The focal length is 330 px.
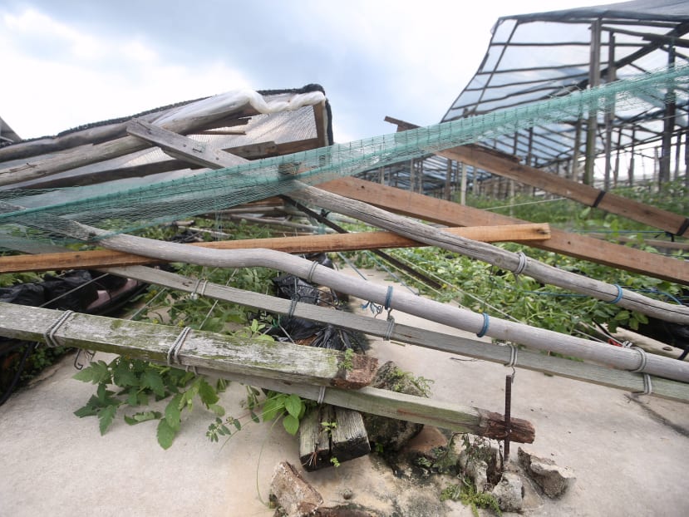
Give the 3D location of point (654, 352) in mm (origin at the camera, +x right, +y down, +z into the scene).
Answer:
(3141, 947, 3308)

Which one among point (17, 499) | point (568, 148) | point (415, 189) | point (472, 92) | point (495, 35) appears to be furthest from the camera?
point (415, 189)

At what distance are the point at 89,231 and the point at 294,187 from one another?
4.64 ft

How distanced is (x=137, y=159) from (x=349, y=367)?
2.83 m

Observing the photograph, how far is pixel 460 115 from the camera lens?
11.0m

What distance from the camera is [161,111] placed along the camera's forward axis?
2808 mm

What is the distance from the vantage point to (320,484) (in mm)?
1746

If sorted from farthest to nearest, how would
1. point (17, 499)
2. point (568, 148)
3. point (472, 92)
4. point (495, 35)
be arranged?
1. point (568, 148)
2. point (472, 92)
3. point (495, 35)
4. point (17, 499)

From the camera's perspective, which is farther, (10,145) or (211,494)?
(10,145)

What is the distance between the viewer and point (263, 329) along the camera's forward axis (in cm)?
288

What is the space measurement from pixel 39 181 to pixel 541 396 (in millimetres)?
4871

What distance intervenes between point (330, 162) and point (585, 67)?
27.9 feet

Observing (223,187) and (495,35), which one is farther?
(495,35)

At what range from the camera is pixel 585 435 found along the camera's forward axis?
224cm

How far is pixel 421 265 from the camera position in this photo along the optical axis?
6.35m

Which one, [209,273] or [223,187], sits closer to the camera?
[223,187]

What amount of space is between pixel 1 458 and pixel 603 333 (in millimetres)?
4718

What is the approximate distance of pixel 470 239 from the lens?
2.18 m

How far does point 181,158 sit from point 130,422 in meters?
1.75

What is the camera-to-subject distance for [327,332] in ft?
8.32

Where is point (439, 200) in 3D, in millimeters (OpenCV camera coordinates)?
(733, -448, 2524)

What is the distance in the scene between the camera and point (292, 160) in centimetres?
201

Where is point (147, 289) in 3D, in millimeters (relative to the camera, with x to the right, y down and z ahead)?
(-2563, 404, 4235)
